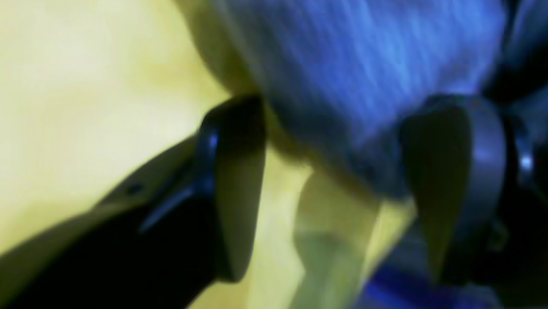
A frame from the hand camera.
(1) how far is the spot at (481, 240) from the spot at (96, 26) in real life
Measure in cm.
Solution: Approx. 9.2 centimeters.
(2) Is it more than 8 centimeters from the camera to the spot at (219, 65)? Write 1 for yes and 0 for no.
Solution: 1
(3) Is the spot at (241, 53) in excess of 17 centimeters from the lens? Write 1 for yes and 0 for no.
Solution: 0
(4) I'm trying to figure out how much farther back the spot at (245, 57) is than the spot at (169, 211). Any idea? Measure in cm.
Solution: Approx. 2.7 centimeters.
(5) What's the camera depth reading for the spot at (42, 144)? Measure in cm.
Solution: Approx. 9.9 centimeters.
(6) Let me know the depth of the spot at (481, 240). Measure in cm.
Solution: Approx. 8.1 centimeters.
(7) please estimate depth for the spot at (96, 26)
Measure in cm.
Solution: Approx. 10.1 centimeters.
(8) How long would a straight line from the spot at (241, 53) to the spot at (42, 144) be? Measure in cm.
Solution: Approx. 4.5 centimeters.
